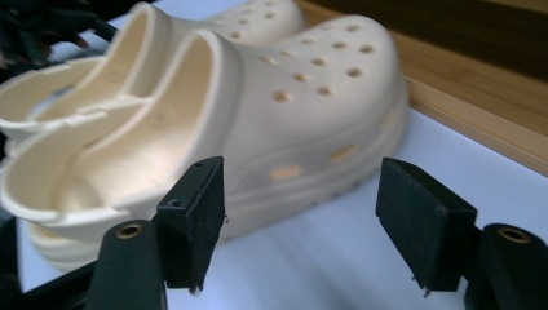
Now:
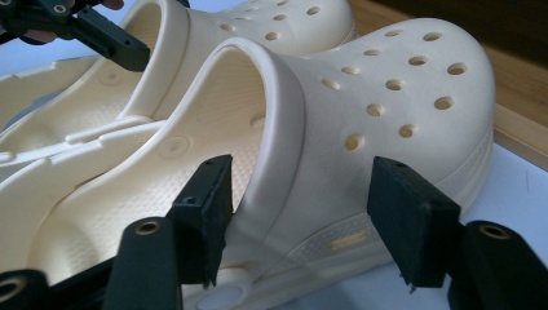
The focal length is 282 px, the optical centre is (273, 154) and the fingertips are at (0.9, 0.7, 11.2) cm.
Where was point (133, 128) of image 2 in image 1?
[129, 103]
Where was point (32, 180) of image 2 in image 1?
[53, 139]
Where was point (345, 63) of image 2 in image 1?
[284, 48]
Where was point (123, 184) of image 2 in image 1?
[121, 147]
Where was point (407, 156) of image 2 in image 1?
[324, 109]
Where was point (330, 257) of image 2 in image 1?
[272, 187]
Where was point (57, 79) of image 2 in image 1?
[72, 76]
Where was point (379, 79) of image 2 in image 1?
[308, 58]
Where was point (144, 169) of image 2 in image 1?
[137, 136]
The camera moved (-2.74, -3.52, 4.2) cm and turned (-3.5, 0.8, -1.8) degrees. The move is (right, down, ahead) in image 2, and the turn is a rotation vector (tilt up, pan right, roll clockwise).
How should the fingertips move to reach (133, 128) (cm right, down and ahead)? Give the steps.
Match in image 1: (129, 103)
Lens distortion: small
With the camera's turn undone = (129, 103) rotated by (3.5, -0.8, 1.8) degrees = (124, 80)
Disparity in y = 80 − 128 = -48 px
Pixels from centre = 80 − 154 = -74 px
Depth = (focal length × move down − pixels from centre × move ahead) / disparity = (282 × (-3.52) − (-74) × 4.2) / (-48) = (-992.64 − (-310.8)) / (-48) = -681.84 / (-48) = 14.2 cm
Right of the camera = (x − centre x) × depth / focal length = (133 − 273) × 14.2 / 282 = -7.0 cm
Down from the camera = (y − centre y) × depth / focal length = (128 − 154) × 14.2 / 282 = -1.3 cm
Offset = (right, down, depth) − fingertips = (-7.0, -1.3, 14.2) − (0.9, 0.7, 11.2) = (-7.9, -2.0, 3.0) cm
Between the fingers? no
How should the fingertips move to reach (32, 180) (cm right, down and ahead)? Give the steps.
Match in image 1: (53, 139)
Lens distortion: small
With the camera's turn undone = (53, 139) rotated by (3.5, -0.8, 1.8) degrees = (46, 114)
Disparity in y = 114 − 180 = -66 px
Pixels from centre = 114 − 154 = -40 px
Depth = (focal length × move down − pixels from centre × move ahead) / disparity = (282 × (-3.52) − (-40) × 4.2) / (-66) = (-992.64 − (-168)) / (-66) = -824.64 / (-66) = 12.5 cm
Right of the camera = (x − centre x) × depth / focal length = (32 − 273) × 12.5 / 282 = -10.7 cm
Down from the camera = (y − centre y) × depth / focal length = (180 − 154) × 12.5 / 282 = 1.2 cm
Offset = (right, down, depth) − fingertips = (-10.7, 1.2, 12.5) − (0.9, 0.7, 11.2) = (-11.6, 0.5, 1.3) cm
Between the fingers? no
